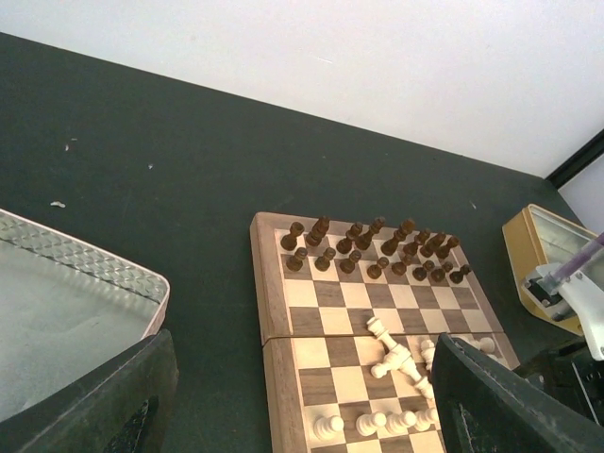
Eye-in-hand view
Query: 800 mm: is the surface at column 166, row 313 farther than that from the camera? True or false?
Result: false
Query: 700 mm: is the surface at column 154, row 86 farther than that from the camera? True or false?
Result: false
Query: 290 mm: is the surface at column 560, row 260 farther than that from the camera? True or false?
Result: true
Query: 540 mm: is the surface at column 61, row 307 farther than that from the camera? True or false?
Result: false
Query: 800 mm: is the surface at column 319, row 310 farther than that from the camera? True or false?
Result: false
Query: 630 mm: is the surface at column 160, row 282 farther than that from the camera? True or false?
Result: false
